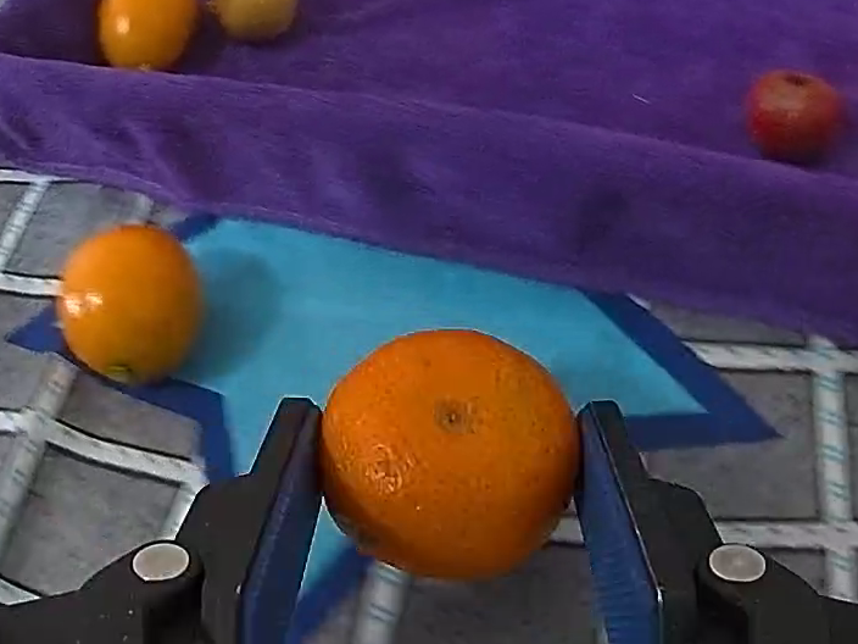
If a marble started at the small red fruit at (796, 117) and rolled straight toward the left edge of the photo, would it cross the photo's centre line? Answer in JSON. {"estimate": "yes"}
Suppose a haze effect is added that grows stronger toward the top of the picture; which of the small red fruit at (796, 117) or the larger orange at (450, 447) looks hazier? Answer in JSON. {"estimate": "the small red fruit"}
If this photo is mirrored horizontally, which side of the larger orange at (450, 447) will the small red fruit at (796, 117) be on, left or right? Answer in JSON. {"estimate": "left"}
